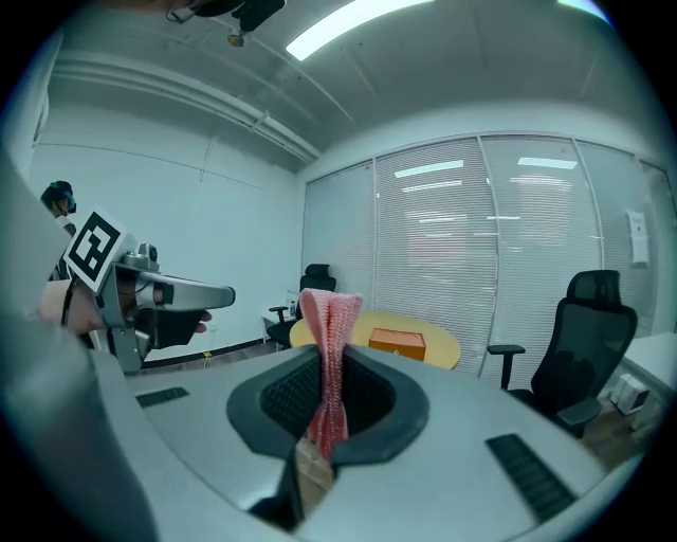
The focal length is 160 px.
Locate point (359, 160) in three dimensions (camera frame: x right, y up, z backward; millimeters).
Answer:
(265, 1317, -1741)

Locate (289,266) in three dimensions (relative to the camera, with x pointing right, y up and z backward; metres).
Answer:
(-0.714, 0.021, -2.313)

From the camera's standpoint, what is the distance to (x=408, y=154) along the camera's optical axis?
1.415 m

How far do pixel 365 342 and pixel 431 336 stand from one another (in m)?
0.434

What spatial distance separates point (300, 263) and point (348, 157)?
1.597m

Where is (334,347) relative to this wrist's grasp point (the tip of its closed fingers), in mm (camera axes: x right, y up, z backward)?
(5, 9, 23)

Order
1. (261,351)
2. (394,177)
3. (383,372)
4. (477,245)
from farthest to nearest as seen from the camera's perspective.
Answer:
1. (261,351)
2. (394,177)
3. (477,245)
4. (383,372)

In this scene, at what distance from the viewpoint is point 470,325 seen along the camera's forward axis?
1.083 metres

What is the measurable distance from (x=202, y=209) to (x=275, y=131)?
4.399 feet

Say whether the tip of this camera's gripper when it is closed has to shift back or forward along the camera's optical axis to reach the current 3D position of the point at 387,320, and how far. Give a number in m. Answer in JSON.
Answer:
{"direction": "forward", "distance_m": 1.066}

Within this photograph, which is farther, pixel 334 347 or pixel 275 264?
pixel 275 264

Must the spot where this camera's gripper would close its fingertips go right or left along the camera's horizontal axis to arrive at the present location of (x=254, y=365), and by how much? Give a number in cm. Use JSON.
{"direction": "left", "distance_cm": 3.7}

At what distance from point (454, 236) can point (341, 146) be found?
186.8 centimetres

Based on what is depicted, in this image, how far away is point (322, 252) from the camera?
2064mm

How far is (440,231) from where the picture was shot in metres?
1.264

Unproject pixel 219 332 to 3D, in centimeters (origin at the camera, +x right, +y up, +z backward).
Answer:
(-140.1, -77.6, -157.3)

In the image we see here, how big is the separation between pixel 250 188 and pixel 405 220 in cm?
193.0

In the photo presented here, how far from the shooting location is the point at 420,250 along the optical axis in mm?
1369

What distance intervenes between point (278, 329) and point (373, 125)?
271.7cm

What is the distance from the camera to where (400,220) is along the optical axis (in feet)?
4.859

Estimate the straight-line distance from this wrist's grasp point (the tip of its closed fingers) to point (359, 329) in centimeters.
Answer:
93.9

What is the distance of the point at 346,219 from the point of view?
1.863 m

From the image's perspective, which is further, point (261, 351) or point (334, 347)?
point (261, 351)

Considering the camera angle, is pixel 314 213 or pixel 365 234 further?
pixel 314 213

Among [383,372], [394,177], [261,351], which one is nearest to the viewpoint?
[383,372]

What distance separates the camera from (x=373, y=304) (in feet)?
5.262

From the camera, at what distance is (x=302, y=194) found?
2.308 m
